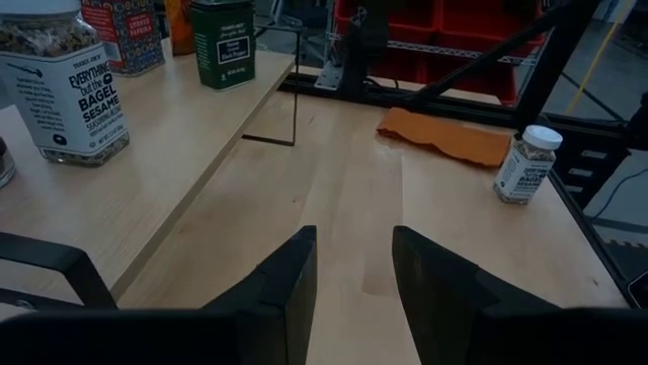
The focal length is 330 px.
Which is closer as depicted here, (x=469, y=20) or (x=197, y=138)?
(x=197, y=138)

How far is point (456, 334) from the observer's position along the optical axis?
0.215 ft

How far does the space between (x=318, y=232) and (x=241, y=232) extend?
9.2 centimetres

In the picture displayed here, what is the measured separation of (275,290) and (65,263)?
0.113 metres

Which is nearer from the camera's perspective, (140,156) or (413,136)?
(140,156)

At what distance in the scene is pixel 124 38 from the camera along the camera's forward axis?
33.1cm

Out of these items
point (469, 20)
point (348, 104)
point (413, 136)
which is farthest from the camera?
point (469, 20)

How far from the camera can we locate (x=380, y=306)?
0.329 meters

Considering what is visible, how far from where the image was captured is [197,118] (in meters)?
0.296

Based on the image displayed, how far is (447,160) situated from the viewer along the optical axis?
566 mm

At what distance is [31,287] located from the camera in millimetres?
153

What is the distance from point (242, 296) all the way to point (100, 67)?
0.224 m

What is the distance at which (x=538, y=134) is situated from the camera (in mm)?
435

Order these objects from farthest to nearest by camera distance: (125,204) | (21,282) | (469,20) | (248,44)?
(469,20) > (248,44) > (125,204) > (21,282)

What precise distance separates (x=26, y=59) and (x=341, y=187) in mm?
358

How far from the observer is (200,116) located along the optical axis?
0.985 ft

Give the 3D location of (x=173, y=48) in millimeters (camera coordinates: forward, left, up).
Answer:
(408, 191, 172)

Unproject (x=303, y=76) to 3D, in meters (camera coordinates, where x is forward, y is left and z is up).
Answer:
(0.767, 0.054, 0.256)

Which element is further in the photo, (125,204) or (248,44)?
(248,44)

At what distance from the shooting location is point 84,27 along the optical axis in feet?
0.658

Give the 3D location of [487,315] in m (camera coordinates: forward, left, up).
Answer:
(0.056, -0.028, -0.022)

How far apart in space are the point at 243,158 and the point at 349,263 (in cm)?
24.9

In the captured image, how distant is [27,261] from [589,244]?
1.842 ft
